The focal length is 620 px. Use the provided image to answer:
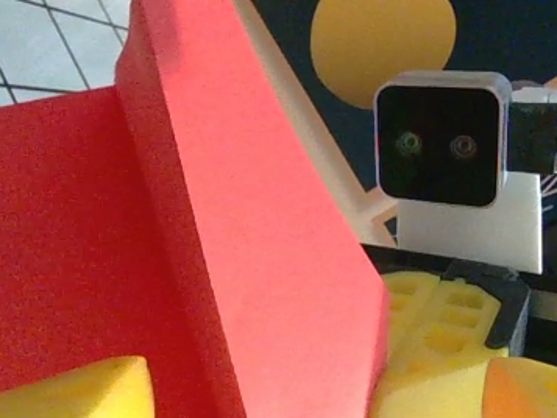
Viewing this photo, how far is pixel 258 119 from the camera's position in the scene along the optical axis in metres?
0.096

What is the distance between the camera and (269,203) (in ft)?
0.332

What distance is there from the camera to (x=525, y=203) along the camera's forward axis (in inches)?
7.97

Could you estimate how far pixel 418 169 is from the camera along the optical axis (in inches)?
8.22

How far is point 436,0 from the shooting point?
71.0 cm

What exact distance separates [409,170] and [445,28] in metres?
0.558

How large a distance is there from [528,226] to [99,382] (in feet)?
0.534

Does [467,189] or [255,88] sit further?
[467,189]

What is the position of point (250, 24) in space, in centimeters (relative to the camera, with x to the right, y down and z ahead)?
(-3.7, -24.2, 79.4)

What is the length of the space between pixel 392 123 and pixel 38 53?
0.426 m

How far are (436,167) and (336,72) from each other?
57.7 centimetres

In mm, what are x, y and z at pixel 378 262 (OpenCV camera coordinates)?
(34, 18, 213)

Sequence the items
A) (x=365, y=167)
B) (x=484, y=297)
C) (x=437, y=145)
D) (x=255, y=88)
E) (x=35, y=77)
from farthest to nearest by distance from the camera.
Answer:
(x=365, y=167) → (x=35, y=77) → (x=437, y=145) → (x=484, y=297) → (x=255, y=88)

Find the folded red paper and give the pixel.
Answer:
[42,253]

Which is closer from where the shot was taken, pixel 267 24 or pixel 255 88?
pixel 255 88

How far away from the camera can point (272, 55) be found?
0.786 metres

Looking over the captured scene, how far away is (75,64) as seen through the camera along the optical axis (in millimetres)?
578

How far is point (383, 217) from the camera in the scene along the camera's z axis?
75.3cm
